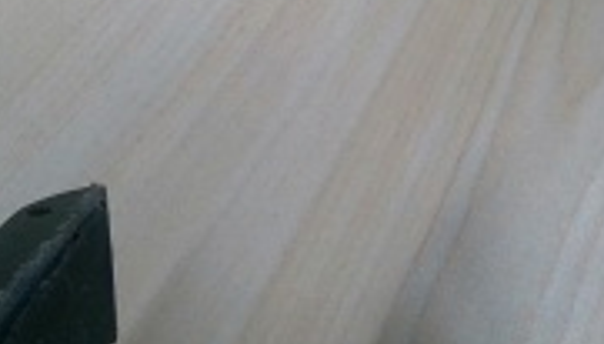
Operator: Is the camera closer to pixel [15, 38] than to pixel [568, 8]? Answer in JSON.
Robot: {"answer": true}
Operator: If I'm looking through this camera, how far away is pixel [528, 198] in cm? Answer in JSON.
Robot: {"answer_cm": 14.2}
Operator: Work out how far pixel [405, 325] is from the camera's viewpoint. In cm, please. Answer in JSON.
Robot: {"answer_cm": 12.8}
